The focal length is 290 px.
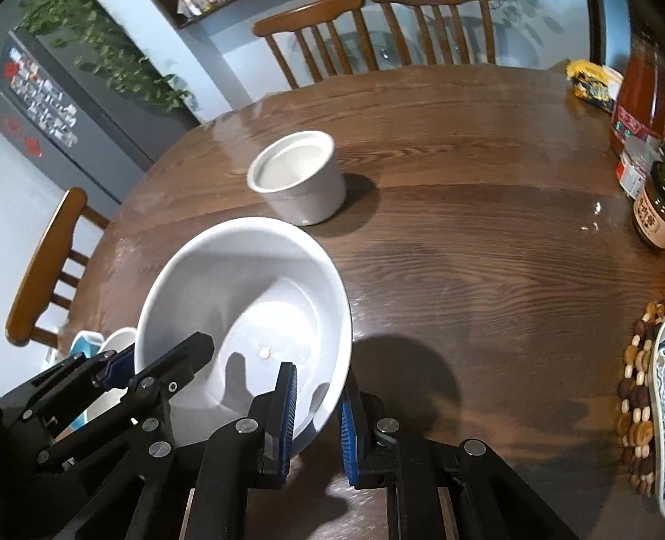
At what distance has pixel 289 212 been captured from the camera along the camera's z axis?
0.795 ft

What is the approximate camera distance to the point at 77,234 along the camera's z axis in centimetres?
125.7

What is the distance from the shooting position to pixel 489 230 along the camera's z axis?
0.646ft

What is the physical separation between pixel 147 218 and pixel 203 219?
0.17 metres

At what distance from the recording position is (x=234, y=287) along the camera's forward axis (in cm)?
14.7

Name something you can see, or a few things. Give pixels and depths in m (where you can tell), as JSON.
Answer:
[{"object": "white straight-sided pot", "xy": [299, 183], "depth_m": 0.207}, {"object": "large white bowl", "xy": [247, 313], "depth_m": 0.148}, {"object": "beaded mat", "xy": [639, 411]}, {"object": "wooden table", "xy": [480, 267], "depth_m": 0.185}]

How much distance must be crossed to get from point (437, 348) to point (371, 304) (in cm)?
5.6

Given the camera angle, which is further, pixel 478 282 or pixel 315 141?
pixel 315 141

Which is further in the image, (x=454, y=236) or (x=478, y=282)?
(x=454, y=236)

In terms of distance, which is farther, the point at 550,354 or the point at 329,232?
the point at 329,232

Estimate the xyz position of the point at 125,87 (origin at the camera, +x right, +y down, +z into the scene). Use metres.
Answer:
(-0.806, -0.777, 0.766)

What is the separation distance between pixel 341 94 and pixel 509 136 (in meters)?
0.26

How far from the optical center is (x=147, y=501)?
38 millimetres

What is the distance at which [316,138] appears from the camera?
0.772 ft

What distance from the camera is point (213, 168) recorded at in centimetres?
39.4

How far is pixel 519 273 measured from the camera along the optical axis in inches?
6.80

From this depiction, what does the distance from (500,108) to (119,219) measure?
684 mm

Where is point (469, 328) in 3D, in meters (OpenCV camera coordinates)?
(0.088, 0.036, 0.168)
